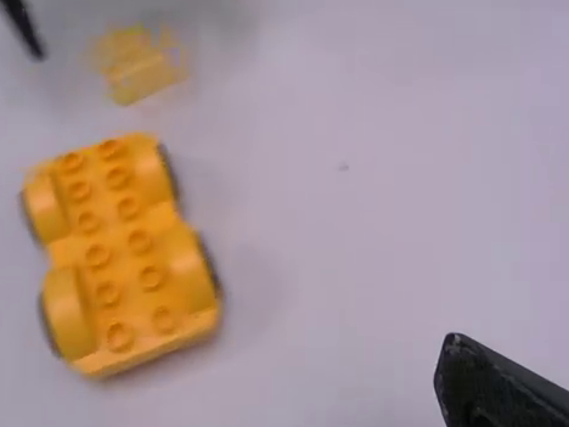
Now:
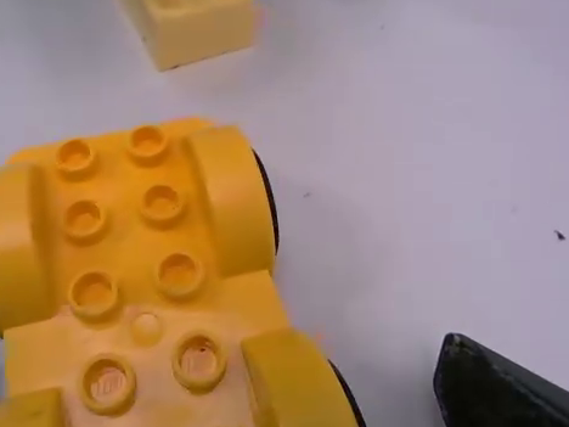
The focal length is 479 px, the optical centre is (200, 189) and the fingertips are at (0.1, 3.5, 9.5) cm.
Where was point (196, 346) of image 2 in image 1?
[136, 236]
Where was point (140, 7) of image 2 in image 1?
[105, 71]
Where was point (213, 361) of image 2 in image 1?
[144, 241]
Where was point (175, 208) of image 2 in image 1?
[122, 178]
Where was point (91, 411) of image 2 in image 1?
[91, 267]
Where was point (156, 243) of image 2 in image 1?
[114, 195]
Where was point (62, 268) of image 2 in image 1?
[71, 212]
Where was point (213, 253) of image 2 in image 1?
[141, 196]
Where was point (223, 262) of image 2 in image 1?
[146, 199]
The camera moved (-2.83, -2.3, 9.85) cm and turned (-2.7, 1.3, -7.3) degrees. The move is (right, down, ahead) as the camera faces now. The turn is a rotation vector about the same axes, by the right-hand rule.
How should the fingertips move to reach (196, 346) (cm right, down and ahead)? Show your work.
Same point in image 1: (136, 236)
Lens distortion: small
With the camera's turn undone = (136, 236) rotated by (2.7, -1.3, 7.3) degrees = (121, 204)
Shift in y = 204 - 346 = -142 px
Pixels from centre = 204 - 189 = 15 px
Depth = (focal length * move down - pixels from centre * move ahead) / shift = (479 * (-2.3) - 15 * 9.85) / (-142) = (-1101.7 - 147.75) / (-142) = -1249.45 / (-142) = 8.8 cm
Right of the camera = (x - centre x) * depth / focal length = (196 - 200) * 8.8 / 479 = -0.1 cm
Down from the camera = (y - centre y) * depth / focal length = (346 - 189) * 8.8 / 479 = 2.9 cm
From the fingertips = (right, down, depth) - fingertips = (-0.1, 2.9, 8.8) - (0.1, 3.5, 9.5) = (-0.2, -0.6, -0.7) cm
Between the fingers? yes
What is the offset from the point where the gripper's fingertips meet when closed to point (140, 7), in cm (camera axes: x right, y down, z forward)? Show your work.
Same point in image 1: (105, 71)
Lens distortion: small
With the camera's turn undone = (105, 71) rotated by (2.7, -1.3, 7.3) degrees = (110, 34)
Shift in x = 110 - 140 = -30 px
Pixels from centre = 110 - 200 = -90 px
Depth = (focal length * move right - pixels from centre * move ahead) / shift = (479 * (-2.83) - (-90) * 9.85) / (-30) = (-1355.57 - (-886.5)) / (-30) = -469.07 / (-30) = 15.6 cm
Right of the camera = (x - centre x) * depth / focal length = (140 - 200) * 15.6 / 479 = -2.0 cm
Down from the camera = (y - centre y) * depth / focal length = (7 - 189) * 15.6 / 479 = -5.9 cm
From the fingertips = (right, down, depth) - fingertips = (-2.0, -5.9, 15.6) - (0.1, 3.5, 9.5) = (-2.1, -9.4, 6.1) cm
Between the fingers? no
